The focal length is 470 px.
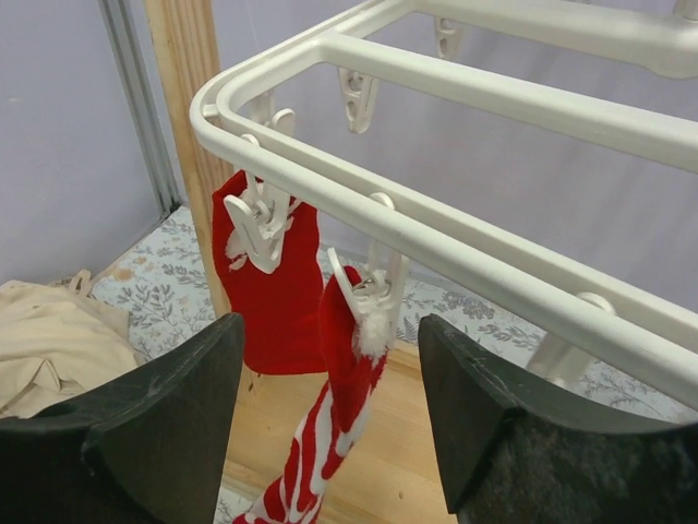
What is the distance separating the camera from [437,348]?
0.120m

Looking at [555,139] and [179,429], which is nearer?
[179,429]

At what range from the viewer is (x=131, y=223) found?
82.8cm

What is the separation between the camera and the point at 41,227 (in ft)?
2.168

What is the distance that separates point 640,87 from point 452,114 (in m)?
0.197

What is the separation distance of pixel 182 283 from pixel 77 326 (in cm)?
18.4

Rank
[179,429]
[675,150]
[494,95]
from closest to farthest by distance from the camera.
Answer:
1. [179,429]
2. [675,150]
3. [494,95]

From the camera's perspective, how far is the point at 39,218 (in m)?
0.654

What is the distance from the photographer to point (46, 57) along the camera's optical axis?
59.3 centimetres

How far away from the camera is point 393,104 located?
610 mm

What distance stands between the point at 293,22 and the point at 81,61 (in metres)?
0.310

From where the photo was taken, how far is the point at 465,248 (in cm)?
14.2

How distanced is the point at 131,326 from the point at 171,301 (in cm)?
6.7

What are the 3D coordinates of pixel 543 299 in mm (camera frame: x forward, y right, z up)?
(130, 53, -10)

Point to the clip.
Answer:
(369,293)

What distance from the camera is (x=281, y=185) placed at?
17.7 centimetres

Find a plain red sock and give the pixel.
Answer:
[276, 300]

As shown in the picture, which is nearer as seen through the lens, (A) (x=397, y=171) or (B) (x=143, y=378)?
(B) (x=143, y=378)

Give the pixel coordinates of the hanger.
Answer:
(520, 104)

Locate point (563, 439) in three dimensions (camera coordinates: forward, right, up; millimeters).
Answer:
(56, 25, -21)
